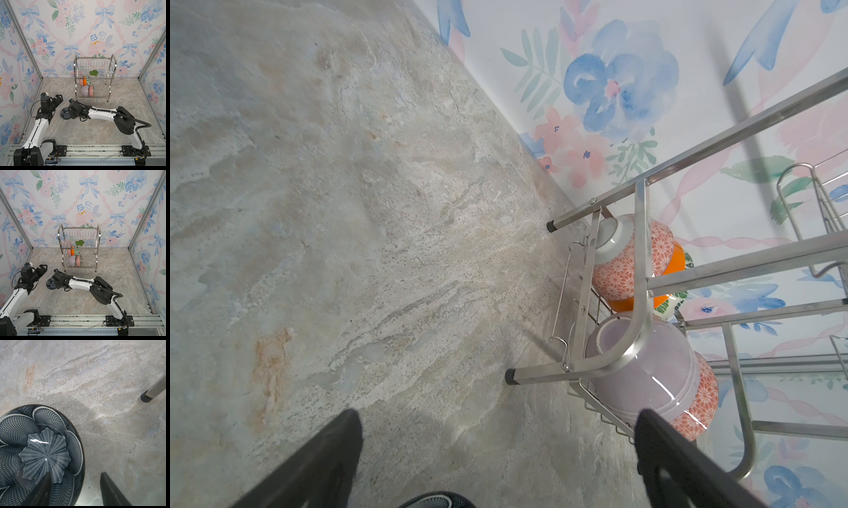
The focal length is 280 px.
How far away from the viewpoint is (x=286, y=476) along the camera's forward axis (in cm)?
6.3

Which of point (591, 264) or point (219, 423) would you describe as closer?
point (219, 423)

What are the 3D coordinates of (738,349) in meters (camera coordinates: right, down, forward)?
(0.621, 0.241, 0.781)

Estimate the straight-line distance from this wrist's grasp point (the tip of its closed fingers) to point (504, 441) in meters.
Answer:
0.227

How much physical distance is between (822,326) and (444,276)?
860 mm

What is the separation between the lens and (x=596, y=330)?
317 millimetres

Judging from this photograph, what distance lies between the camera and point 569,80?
42.3 cm

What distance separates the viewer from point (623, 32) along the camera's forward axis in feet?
1.219

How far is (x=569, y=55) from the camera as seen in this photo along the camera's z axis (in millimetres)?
402

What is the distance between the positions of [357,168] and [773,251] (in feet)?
1.081

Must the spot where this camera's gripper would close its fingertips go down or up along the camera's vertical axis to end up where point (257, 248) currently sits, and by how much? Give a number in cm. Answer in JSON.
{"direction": "up", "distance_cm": 5.6}

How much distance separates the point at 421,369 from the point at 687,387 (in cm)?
24.9

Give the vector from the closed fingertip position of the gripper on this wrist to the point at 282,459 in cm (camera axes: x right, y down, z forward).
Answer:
(-13.5, 6.4, 7.4)

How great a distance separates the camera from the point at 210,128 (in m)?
0.188

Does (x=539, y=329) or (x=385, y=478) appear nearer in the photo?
(x=385, y=478)

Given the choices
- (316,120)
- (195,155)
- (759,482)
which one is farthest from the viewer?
(759,482)

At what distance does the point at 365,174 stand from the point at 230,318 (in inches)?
5.60

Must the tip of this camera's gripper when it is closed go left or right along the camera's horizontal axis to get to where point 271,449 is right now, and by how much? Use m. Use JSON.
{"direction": "left", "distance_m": 0.139}

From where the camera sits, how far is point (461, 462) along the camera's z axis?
246 millimetres

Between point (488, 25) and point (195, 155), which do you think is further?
point (488, 25)

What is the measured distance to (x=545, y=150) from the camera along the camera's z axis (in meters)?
0.507

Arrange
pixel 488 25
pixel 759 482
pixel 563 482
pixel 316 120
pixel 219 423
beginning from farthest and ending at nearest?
pixel 759 482 → pixel 488 25 → pixel 563 482 → pixel 316 120 → pixel 219 423

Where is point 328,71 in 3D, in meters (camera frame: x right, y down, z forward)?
(-0.165, -0.156, 0.261)

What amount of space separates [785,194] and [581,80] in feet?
1.218

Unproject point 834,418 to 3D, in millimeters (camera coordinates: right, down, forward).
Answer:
(734, 348, 654)

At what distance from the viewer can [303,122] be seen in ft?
0.762

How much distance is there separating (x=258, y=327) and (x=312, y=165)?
12.2cm
